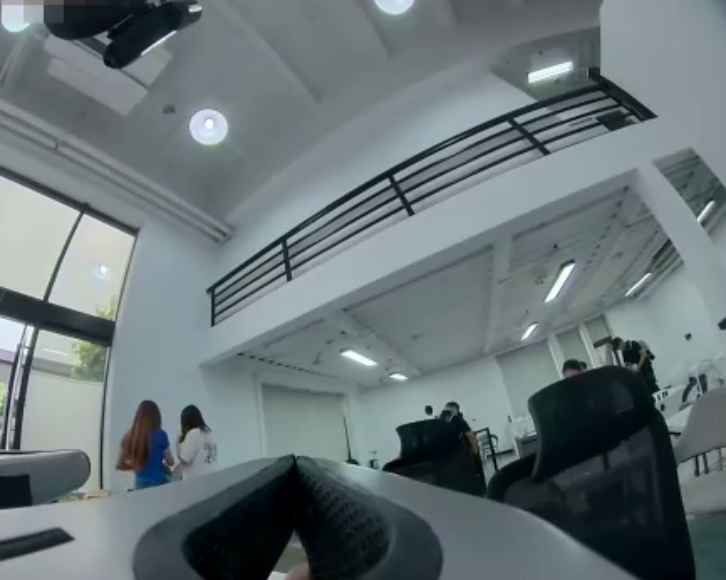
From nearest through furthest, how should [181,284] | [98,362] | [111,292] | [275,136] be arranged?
[98,362] → [111,292] → [181,284] → [275,136]

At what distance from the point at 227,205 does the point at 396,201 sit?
9.830 ft

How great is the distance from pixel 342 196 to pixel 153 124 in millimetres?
3356

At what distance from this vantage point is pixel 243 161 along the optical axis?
4.065m

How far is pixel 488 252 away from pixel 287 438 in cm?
409.4

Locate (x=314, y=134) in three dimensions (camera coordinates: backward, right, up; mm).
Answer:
(-3602, -628, 2366)

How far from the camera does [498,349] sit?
5.877 meters

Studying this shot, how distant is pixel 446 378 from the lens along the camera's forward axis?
19.237 feet

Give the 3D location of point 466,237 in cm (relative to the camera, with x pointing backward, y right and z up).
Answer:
(-204.0, 82.4, 42.5)

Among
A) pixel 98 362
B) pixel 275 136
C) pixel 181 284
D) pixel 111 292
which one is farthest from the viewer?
pixel 275 136

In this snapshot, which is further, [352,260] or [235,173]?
[235,173]

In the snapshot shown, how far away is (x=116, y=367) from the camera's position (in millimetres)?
1768

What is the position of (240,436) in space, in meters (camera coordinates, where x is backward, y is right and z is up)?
(-2.859, -1.658, -2.047)

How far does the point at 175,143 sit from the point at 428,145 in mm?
3846

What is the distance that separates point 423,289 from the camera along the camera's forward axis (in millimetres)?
3064

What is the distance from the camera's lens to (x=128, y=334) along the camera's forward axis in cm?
206.2

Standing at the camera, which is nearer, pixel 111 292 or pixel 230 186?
pixel 111 292

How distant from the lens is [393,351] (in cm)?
459.6

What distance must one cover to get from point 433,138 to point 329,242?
1.753 meters

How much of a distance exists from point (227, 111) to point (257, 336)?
11.870 ft

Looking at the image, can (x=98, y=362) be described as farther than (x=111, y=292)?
No

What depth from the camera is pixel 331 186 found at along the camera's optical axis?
3316 millimetres

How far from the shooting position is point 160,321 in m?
2.528
